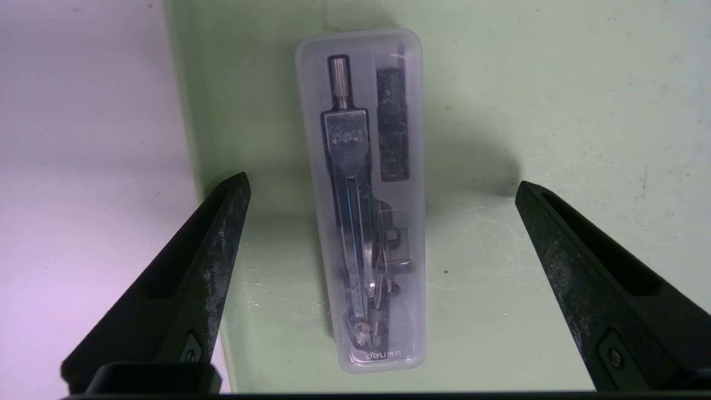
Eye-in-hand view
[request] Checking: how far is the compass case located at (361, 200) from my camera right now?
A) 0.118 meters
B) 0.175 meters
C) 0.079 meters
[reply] A)
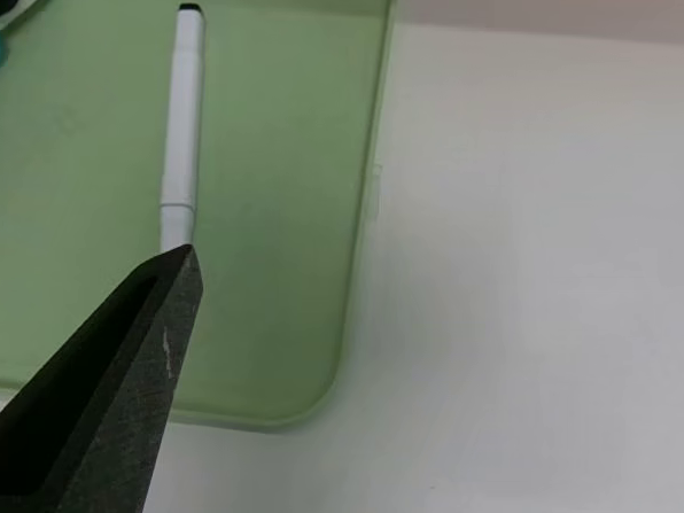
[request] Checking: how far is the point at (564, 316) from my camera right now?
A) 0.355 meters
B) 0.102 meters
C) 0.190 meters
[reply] A)
